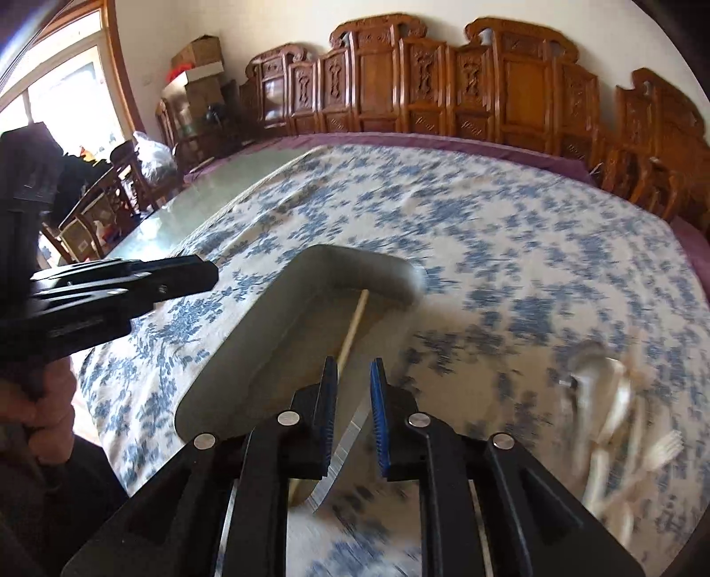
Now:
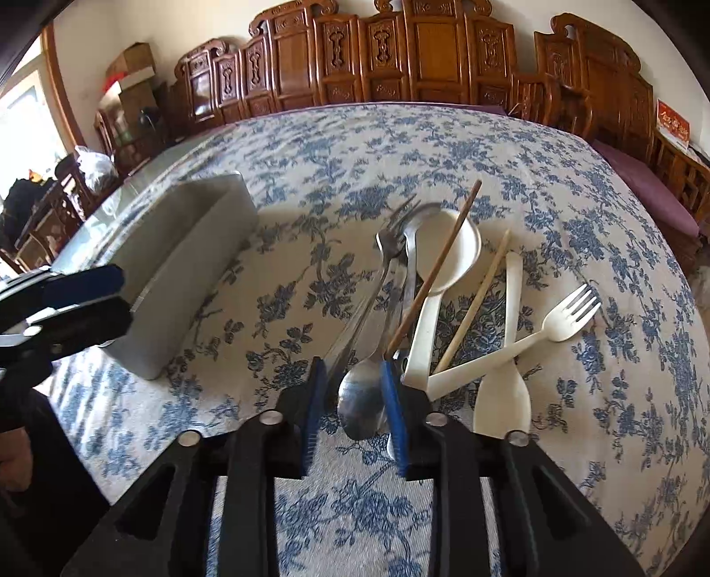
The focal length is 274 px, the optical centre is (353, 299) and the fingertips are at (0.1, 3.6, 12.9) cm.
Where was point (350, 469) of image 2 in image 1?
out of view
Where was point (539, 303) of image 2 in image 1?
[647, 442]
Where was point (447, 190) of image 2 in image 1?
[593, 311]
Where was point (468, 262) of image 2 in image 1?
[621, 414]
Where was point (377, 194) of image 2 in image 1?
[540, 309]
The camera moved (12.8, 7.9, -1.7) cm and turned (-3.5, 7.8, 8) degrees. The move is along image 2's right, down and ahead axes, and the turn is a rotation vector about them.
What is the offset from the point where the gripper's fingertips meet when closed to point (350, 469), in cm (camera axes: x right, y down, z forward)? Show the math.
Same point in image 1: out of view, so can't triangulate
Estimated depth ≈ 12.0 cm
Right of the camera ≈ -0.1 cm
Down from the camera ≈ 8.7 cm
Offset = (right, down, depth) − fingertips = (-0.1, 8.7, 12.0) − (0.1, 3.6, 12.9) = (-0.2, 5.1, -0.9) cm
Would the fingertips close on that exact spot? no
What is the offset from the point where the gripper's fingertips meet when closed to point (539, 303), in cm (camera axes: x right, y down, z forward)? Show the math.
Same point in image 1: (647, 442)
Lens distortion: too large to triangulate
Estimated depth ≈ 16.2 cm
Right of the camera ≈ 13.2 cm
Down from the camera ≈ 0.3 cm
Offset = (right, down, depth) − fingertips = (13.2, 0.3, 16.2) − (0.1, 3.6, 12.9) = (13.1, -3.3, 3.3) cm
Would the fingertips close on that exact spot? no
